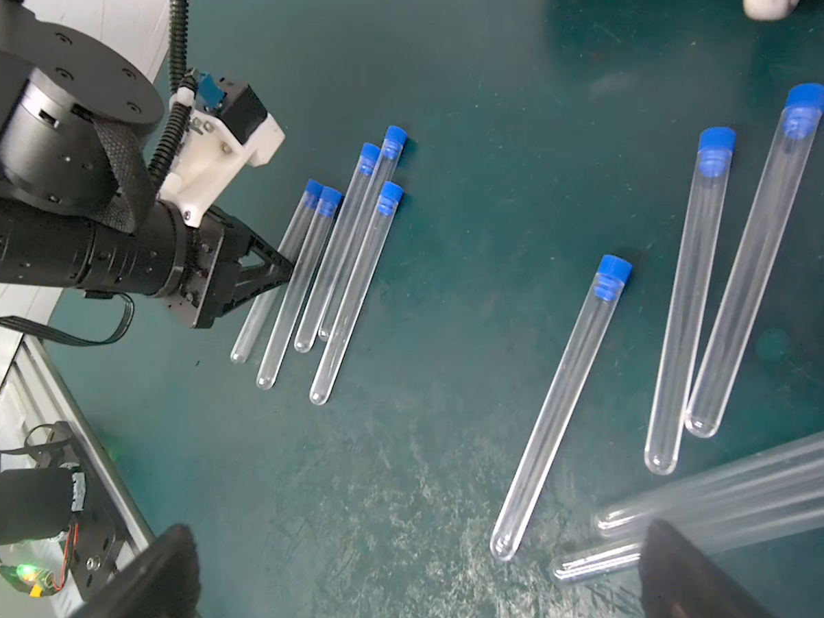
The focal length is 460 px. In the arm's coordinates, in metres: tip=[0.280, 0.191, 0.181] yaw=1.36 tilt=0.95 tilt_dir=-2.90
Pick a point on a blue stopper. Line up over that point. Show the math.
Blue stopper: at (389, 195)
Going straight down, the gripper lands at: (592, 507)
Gap right in the picture ≈ -0.120 m
Gap up in the picture ≈ 0.198 m
Picture right, in the arm's axes = (cos(yaw), sin(yaw)) = (cos(1.36), sin(1.36)) = (0.209, 0.978)
Picture up, in the arm's axes = (-sin(yaw), cos(yaw)) = (-0.978, 0.209)
Move = gap right × picture right + gap up × picture up = -0.120 × (0.209, 0.978) + 0.198 × (-0.978, 0.209) = (-0.219, -0.076) m
New position = tip + move = (0.280, 0.191) + (-0.219, -0.076) = (0.061, 0.115) m
Length of the move = √((-0.219)² + (-0.076)²) = 0.232 m
Lined up before the move (within 0.02 m)? 0.232 ≥ 0.02, so no
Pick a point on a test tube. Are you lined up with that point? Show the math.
Test tube: at (782, 172)
Going straight down, the gripper lands at: (592, 507)
Gap right in the picture ≈ 0.108 m
Gap up in the picture ≈ 0.145 m
Picture right, in the arm's axes = (cos(yaw), sin(yaw)) = (cos(1.36), sin(1.36)) = (0.209, 0.978)
Picture up, in the arm's axes = (-sin(yaw), cos(yaw)) = (-0.978, 0.209)
Move = gap right × picture right + gap up × picture up = 0.108 × (0.209, 0.978) + 0.145 × (-0.978, 0.209) = (-0.119, 0.136) m
New position = tip + move = (0.280, 0.191) + (-0.119, 0.136) = (0.161, 0.327) m
Length of the move = √((-0.119)² + 0.136²) = 0.181 m
Lined up (within 0.02 m)? 0.181 ≥ 0.02, so no
